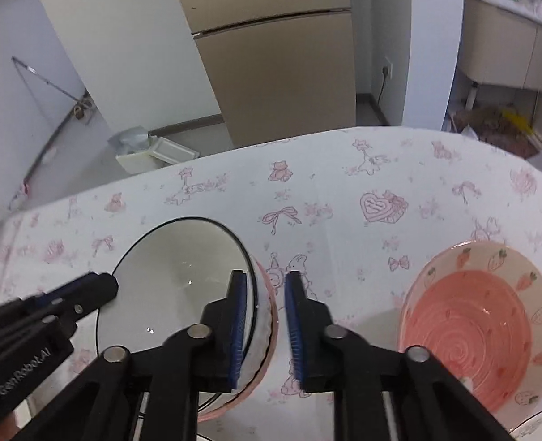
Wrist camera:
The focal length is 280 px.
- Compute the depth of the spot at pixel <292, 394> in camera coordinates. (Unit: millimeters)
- ~162 millimeters.
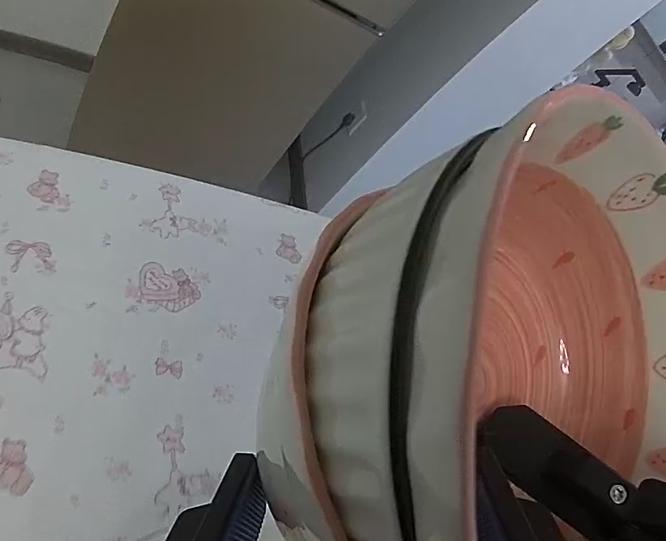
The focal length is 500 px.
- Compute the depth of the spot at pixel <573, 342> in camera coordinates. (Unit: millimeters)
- ~133 millimeters.
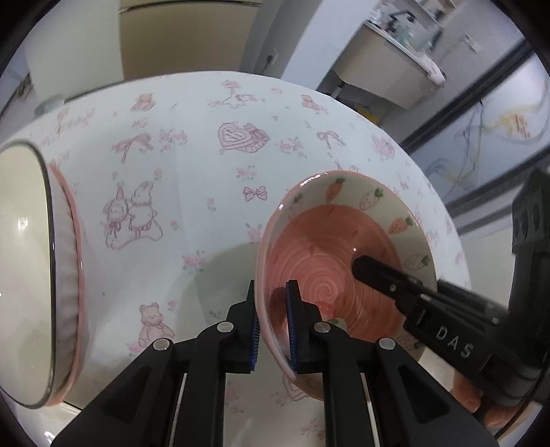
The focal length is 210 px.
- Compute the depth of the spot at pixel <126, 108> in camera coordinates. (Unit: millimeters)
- ~140 millimeters.
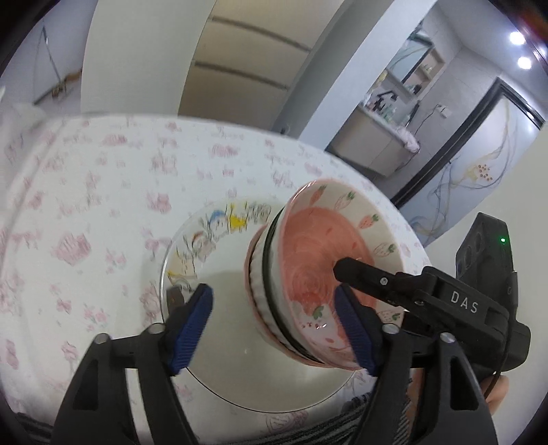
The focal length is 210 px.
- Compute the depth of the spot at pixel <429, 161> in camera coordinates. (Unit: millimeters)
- ~1507 millimeters.
